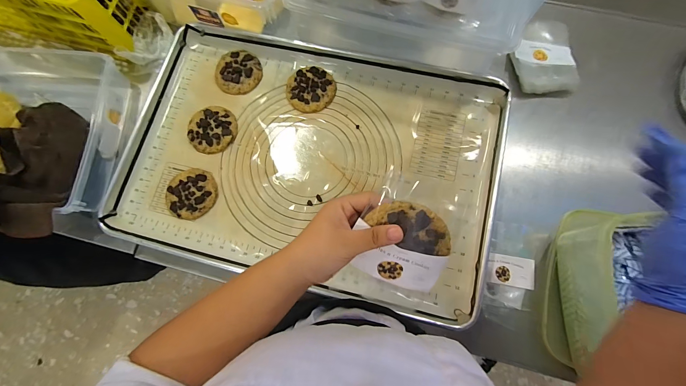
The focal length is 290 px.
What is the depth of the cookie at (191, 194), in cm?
48.4
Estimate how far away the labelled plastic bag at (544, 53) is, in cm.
54.4
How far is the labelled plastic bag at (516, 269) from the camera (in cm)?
47.4
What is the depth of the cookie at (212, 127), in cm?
51.1
